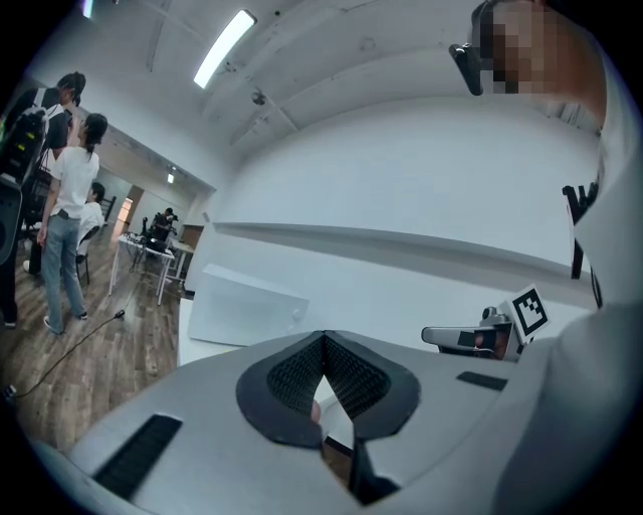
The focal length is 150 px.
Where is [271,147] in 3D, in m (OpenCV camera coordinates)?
(-0.742, -1.596, 1.927)

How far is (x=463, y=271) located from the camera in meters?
0.608

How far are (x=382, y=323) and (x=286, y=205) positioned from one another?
112.6 centimetres

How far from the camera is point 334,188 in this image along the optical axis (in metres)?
1.040

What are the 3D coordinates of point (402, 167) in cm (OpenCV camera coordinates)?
(50.5, -54.8, 81.3)

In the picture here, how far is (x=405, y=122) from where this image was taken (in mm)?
898

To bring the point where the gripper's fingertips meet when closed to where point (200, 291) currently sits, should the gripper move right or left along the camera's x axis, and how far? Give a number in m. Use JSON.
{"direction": "left", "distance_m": 0.394}

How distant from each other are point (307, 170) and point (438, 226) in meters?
1.131

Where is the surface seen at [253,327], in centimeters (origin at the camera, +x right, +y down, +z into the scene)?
(-25.9, 27.7, 51.8)

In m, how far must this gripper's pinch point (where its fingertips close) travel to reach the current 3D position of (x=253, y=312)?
0.508

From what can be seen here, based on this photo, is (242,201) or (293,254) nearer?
(293,254)

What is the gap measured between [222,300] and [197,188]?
17.409 ft

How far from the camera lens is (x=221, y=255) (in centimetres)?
190.1

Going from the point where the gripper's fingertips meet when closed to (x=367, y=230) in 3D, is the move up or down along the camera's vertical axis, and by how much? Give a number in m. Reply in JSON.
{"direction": "up", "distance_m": 0.190}

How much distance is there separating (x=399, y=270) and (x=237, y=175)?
281.9cm

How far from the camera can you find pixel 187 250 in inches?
94.03

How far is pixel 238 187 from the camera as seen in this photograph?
2.027 metres

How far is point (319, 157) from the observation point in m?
1.249

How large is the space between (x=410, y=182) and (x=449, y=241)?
1.311 ft

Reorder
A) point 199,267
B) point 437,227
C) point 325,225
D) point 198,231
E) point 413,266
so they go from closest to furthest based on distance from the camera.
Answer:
point 437,227 → point 413,266 → point 325,225 → point 199,267 → point 198,231

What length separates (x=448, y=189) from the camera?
638mm

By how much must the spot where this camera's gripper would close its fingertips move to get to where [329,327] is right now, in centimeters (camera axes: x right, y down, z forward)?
(3.7, 40.2, 78.9)

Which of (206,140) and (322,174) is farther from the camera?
(206,140)

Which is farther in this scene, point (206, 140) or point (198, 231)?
point (198, 231)

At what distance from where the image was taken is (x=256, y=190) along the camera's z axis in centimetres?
165.5

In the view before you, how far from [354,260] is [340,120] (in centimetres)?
152.8

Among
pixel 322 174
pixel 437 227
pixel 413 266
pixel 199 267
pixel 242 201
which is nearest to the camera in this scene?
pixel 437 227
